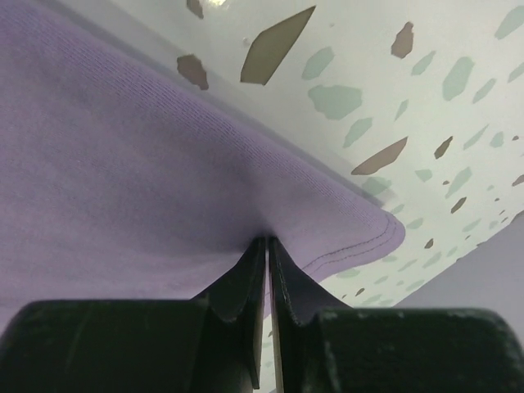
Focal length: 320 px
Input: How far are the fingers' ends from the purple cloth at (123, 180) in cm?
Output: 6.9cm.
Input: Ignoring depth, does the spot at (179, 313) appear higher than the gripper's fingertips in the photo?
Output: No.
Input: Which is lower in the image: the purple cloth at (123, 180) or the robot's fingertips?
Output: The robot's fingertips.
